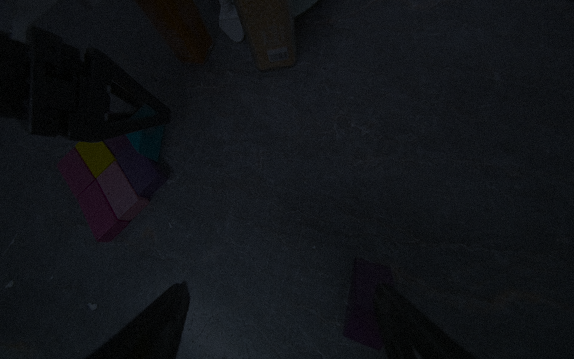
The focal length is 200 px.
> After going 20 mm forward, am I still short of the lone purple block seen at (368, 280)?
yes
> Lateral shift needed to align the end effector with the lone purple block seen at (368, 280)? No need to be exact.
That's 68 mm right.
